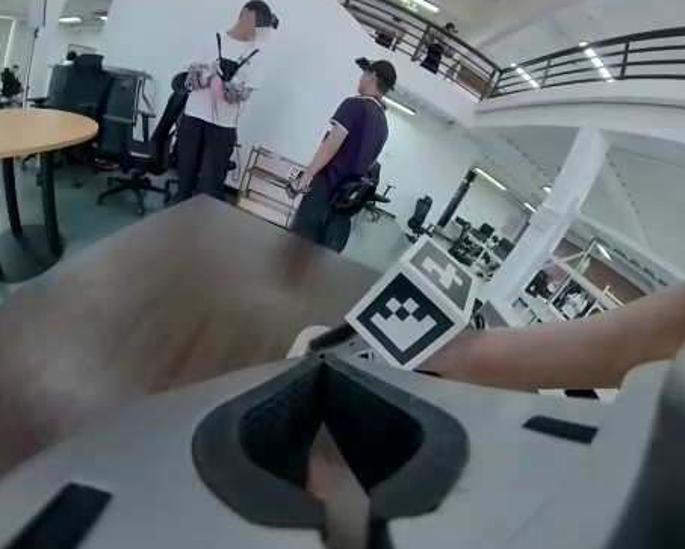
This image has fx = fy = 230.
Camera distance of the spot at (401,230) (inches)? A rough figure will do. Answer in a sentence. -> The distance between the lens and the spot at (401,230) is 207 in.
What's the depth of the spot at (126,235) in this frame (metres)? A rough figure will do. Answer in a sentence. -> Seen from the camera, the spot at (126,235) lies at a depth of 0.32 m.
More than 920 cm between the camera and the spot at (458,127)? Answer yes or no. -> no
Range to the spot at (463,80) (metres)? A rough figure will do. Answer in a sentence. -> The spot at (463,80) has a depth from the camera of 3.04 m.
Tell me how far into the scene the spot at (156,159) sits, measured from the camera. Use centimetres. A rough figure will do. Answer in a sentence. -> From the viewpoint of this photo, the spot at (156,159) is 125 cm away.
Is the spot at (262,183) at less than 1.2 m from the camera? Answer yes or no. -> no
